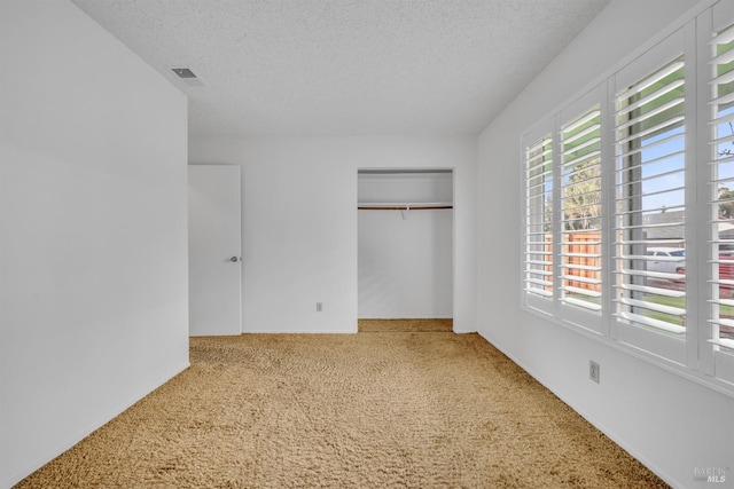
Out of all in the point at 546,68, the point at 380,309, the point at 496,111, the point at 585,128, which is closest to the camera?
the point at 585,128

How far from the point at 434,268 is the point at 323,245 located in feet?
5.48

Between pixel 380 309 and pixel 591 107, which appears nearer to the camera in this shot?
pixel 591 107

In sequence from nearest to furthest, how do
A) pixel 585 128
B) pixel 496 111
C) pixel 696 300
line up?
pixel 696 300, pixel 585 128, pixel 496 111

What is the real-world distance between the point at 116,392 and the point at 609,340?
290 cm

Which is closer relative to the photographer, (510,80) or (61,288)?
(61,288)

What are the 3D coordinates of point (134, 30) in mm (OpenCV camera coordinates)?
(-1411, -1303, 2158)

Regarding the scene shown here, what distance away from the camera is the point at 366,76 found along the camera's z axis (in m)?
2.73

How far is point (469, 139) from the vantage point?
4.29 meters

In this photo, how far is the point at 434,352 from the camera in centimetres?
352

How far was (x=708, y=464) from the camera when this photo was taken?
1.37 metres

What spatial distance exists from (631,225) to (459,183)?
2.54 m

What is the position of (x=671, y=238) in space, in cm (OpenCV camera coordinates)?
(134, -3, 156)

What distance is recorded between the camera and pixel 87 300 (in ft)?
6.51

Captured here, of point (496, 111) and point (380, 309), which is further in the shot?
point (380, 309)

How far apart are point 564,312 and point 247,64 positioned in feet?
9.20

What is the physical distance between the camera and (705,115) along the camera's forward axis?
136 centimetres

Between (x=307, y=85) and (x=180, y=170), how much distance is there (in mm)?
1254

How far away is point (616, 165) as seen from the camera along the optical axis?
6.15ft

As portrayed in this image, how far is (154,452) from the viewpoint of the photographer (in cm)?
182

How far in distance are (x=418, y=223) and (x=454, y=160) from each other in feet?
3.48

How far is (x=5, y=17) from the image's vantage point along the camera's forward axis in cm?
155

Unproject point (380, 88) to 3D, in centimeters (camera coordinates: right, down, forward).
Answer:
(11, -130, 295)
